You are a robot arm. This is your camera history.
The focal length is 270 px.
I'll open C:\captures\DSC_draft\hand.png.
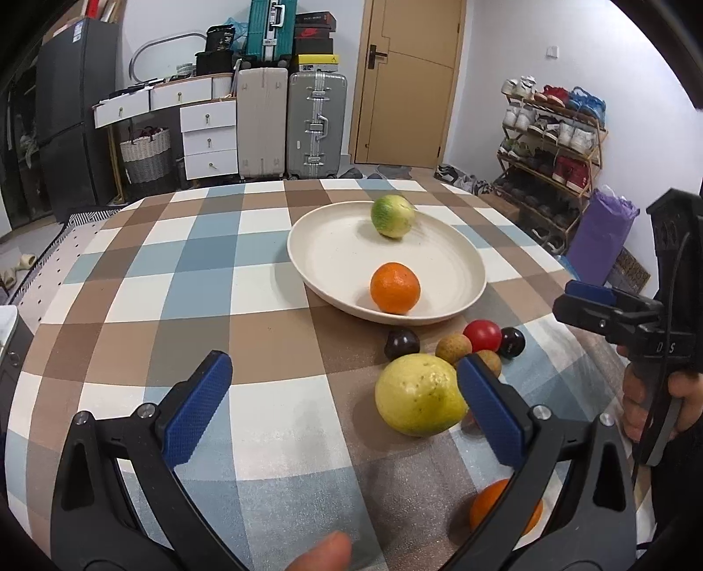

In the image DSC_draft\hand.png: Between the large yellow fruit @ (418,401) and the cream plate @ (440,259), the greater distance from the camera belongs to the cream plate.
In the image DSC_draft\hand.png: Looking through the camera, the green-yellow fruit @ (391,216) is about 29.0 cm away.
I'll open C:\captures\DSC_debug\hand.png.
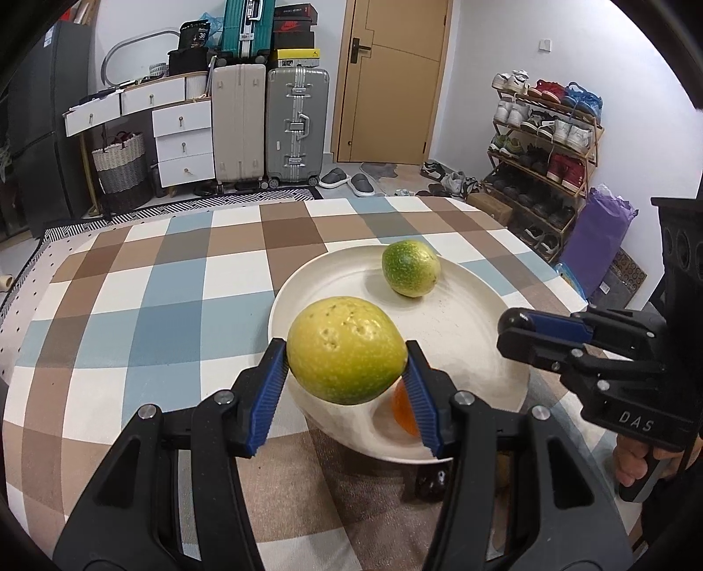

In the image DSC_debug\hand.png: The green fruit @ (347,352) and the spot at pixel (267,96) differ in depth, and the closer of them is the green fruit @ (347,352).
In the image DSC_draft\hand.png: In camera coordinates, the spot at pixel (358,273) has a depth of 25.7 cm.
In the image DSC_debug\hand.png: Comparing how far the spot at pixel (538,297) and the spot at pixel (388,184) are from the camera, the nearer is the spot at pixel (538,297).
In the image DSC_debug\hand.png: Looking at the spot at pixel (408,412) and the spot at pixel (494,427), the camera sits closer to the spot at pixel (494,427).
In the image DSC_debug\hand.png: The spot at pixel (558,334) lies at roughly 12.9 cm from the camera.
